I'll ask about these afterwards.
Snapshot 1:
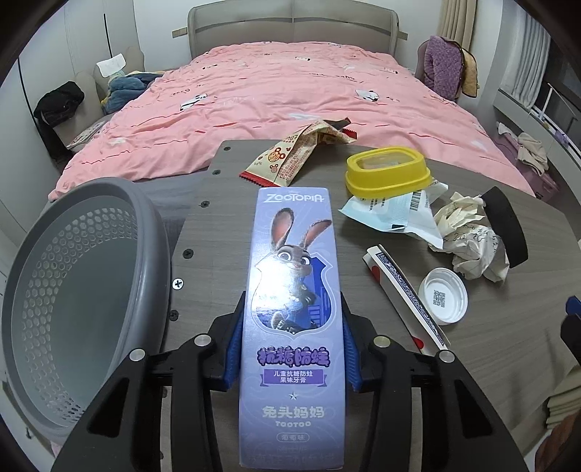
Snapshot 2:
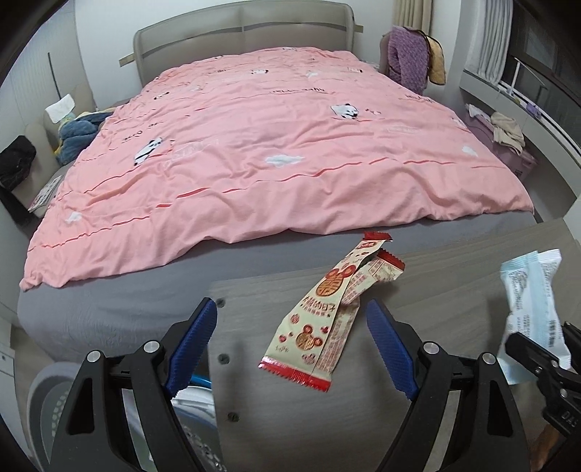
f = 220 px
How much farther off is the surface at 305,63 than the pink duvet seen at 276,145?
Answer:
approx. 605 mm
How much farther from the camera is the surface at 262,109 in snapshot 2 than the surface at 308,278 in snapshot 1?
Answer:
441 mm
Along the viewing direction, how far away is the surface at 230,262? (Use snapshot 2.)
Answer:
approx. 325 mm
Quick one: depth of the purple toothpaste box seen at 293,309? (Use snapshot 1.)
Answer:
approx. 94 mm
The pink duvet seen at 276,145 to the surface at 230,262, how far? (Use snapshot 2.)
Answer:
approx. 280 mm
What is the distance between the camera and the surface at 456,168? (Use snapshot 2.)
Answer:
approx. 410 mm
